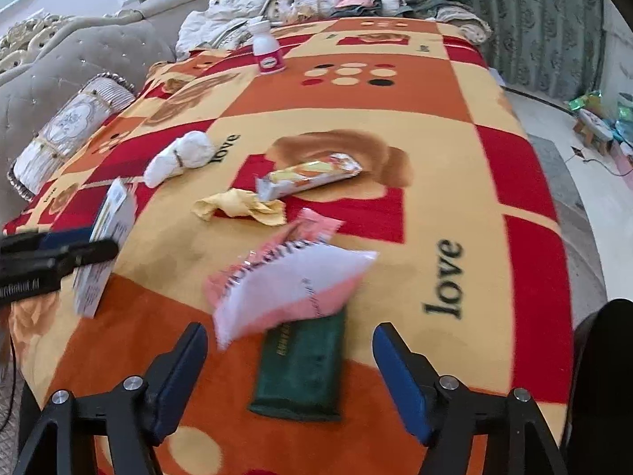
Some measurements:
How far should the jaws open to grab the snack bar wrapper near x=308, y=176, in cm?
2.3
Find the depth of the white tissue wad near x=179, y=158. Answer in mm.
278
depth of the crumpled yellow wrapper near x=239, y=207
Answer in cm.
21.6
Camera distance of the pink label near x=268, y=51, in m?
0.391
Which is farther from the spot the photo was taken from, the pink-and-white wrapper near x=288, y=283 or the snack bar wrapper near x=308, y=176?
snack bar wrapper
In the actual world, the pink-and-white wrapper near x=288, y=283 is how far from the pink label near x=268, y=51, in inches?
18.0
